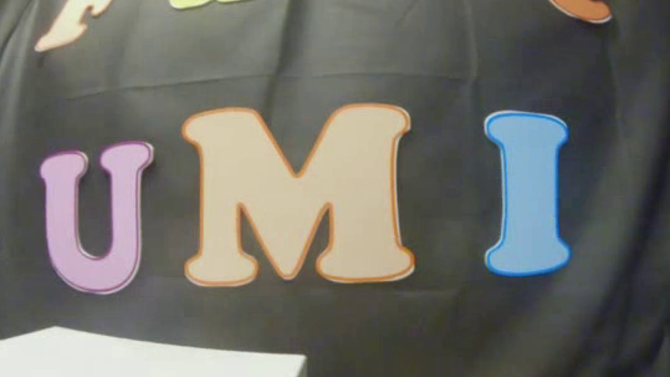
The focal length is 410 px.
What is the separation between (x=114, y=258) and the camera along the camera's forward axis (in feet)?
2.047

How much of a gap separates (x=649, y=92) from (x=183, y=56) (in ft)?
3.110

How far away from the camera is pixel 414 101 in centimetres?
63.8

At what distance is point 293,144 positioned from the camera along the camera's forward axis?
63.3 centimetres

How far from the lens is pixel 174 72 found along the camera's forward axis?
685 mm

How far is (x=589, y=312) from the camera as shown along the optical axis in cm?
56.4

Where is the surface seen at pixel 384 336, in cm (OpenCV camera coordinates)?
(7.5, 25.7, 57.2)

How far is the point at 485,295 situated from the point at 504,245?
95 mm

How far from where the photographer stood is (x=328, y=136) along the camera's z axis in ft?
2.065

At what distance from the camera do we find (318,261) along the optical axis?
59.5 cm

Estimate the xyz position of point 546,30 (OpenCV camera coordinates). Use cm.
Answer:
(41.1, -37.8, 66.8)

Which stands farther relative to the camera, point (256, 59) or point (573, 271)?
point (256, 59)

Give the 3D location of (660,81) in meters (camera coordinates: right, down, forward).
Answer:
(0.700, -0.302, 0.632)

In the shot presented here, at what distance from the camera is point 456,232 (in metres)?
0.595

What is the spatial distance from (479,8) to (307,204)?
547 mm

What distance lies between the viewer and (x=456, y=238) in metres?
0.594

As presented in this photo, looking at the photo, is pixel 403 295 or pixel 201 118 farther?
pixel 201 118

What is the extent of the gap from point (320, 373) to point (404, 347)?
143 mm

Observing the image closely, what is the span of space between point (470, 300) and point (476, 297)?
0.011m

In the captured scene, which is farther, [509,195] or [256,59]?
[256,59]

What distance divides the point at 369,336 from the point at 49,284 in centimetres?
64.1
